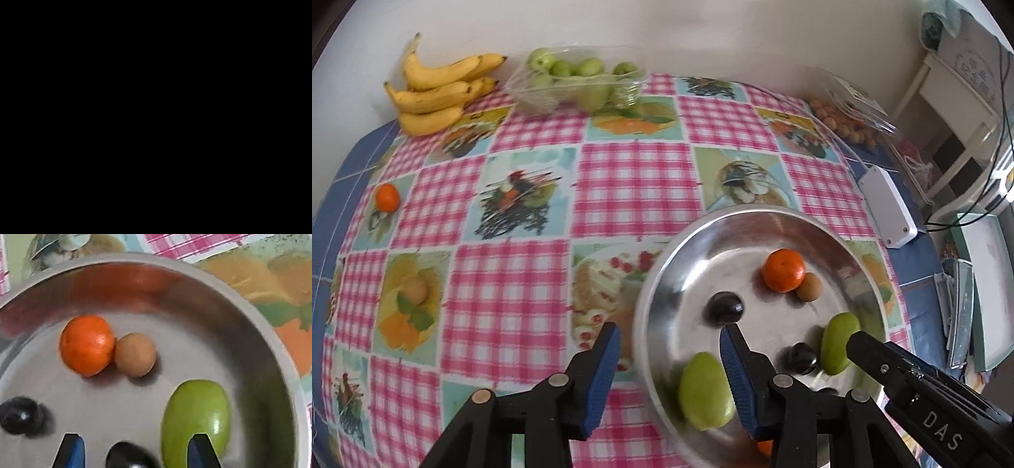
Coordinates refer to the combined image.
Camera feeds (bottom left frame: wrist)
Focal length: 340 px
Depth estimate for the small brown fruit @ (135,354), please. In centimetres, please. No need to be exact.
20 cm

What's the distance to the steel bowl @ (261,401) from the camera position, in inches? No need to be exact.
7 in

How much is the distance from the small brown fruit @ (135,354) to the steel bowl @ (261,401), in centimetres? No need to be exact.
8 cm

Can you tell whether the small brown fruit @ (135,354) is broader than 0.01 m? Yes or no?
Yes

